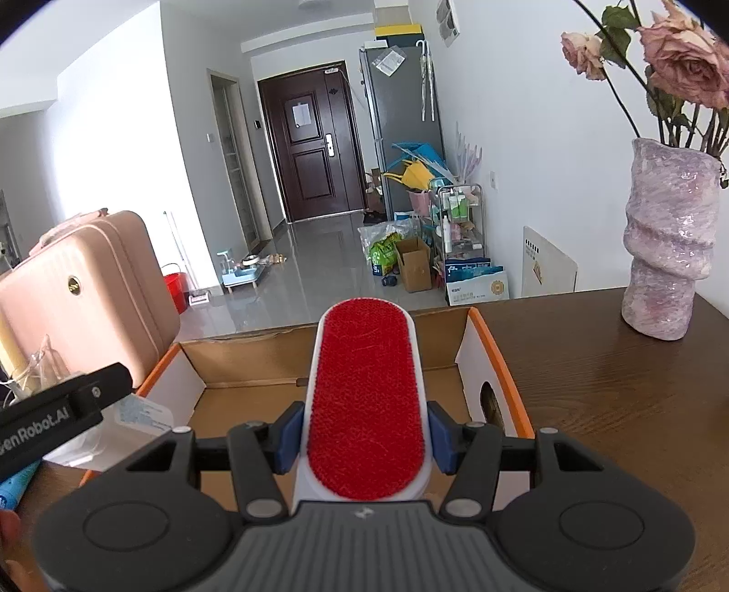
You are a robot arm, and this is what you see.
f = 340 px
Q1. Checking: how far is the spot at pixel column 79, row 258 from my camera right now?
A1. 0.283 meters

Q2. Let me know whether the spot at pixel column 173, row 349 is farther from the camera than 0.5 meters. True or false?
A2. false

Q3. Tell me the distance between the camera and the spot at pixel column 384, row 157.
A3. 2.519 meters

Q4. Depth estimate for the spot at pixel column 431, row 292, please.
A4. 2.106 meters

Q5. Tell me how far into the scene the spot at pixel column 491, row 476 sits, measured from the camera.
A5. 0.067 meters

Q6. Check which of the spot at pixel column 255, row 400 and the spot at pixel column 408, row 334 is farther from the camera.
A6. the spot at pixel column 255, row 400

